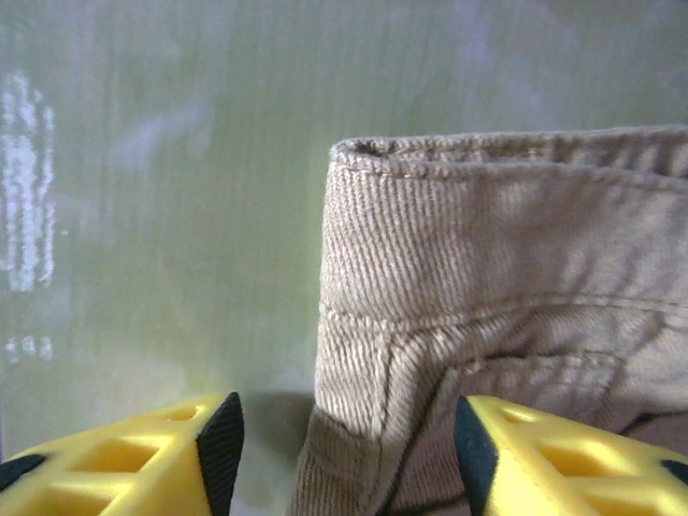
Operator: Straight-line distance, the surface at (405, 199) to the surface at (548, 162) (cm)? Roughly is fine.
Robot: around 3 centimeters
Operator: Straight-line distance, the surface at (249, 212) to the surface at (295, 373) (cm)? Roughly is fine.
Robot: around 4 centimeters
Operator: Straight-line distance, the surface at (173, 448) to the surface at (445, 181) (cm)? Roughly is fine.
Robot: around 7 centimeters
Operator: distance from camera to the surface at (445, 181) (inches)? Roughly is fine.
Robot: around 3 inches
